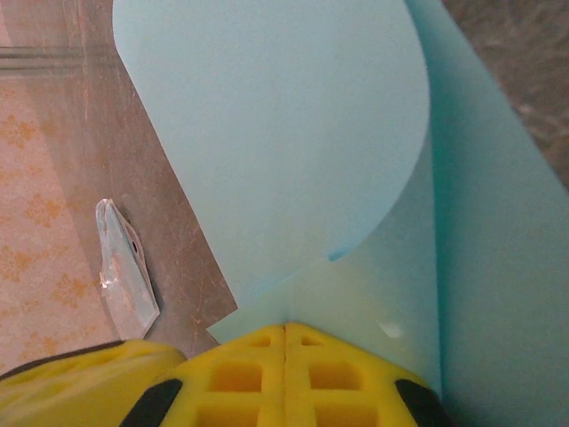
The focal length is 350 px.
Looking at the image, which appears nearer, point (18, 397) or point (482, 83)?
point (482, 83)

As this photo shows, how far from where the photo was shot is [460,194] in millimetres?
49

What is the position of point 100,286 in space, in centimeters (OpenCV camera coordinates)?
(-28.1, 11.4, 51.5)

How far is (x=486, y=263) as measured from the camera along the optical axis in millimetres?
48

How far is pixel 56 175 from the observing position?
1.880ft

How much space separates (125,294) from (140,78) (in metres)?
0.188

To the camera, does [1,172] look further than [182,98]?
Yes

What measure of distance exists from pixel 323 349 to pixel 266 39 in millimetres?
67

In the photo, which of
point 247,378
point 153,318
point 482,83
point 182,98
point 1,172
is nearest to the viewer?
point 482,83

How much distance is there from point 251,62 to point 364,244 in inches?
1.84

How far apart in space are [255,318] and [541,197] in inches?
3.47

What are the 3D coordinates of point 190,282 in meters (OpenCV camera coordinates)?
(-0.043, 0.032, 0.154)

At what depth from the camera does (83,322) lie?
558mm

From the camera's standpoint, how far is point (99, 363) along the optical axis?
0.095 metres

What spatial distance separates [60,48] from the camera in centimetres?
24.8

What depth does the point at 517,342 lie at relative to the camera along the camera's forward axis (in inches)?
1.87

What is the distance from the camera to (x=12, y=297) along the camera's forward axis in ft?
1.708
